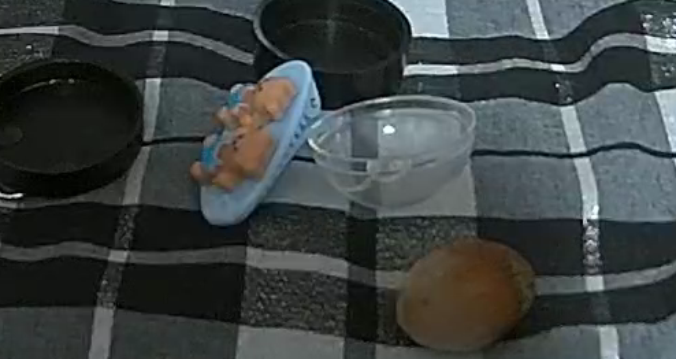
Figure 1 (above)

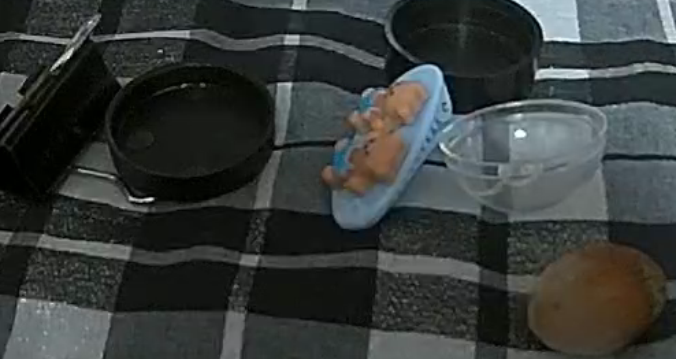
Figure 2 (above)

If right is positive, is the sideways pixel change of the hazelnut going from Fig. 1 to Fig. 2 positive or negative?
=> positive
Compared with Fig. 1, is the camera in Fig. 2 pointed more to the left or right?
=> left
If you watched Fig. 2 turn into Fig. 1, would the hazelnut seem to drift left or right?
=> left
